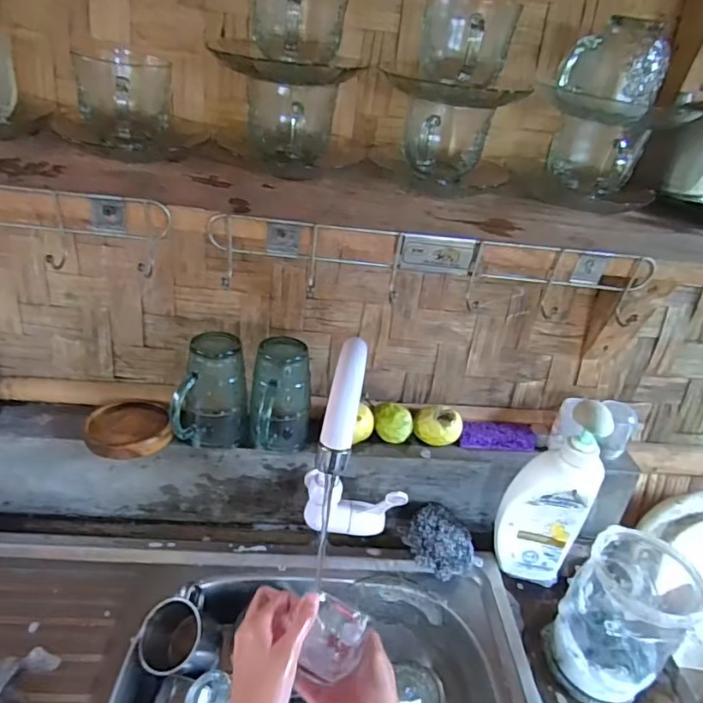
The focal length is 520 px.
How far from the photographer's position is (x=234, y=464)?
634 mm

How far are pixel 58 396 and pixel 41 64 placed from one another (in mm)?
379

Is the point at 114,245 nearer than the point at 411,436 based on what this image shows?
Yes

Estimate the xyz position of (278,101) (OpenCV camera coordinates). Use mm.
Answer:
(-67, -229, 479)

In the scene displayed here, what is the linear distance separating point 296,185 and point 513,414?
1.383ft

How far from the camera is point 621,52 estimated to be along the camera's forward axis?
457 millimetres

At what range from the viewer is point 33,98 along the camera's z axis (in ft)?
1.721

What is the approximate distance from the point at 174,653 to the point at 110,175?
0.509 m

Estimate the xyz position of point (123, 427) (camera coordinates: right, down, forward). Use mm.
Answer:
(-269, 90, 612)

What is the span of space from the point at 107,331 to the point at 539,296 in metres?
0.535

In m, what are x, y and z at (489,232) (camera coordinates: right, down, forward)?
(0.111, -0.096, 0.428)

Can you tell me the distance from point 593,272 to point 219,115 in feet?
1.306

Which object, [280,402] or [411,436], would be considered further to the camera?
[411,436]

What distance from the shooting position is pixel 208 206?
39.9cm

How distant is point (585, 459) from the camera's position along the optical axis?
1.851 ft

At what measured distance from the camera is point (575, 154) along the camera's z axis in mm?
540

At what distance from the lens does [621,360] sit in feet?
2.265

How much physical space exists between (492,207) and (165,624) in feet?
1.868

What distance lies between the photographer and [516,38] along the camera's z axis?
0.543 meters

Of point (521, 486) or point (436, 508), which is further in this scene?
point (436, 508)

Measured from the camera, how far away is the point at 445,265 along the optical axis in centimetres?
42.5
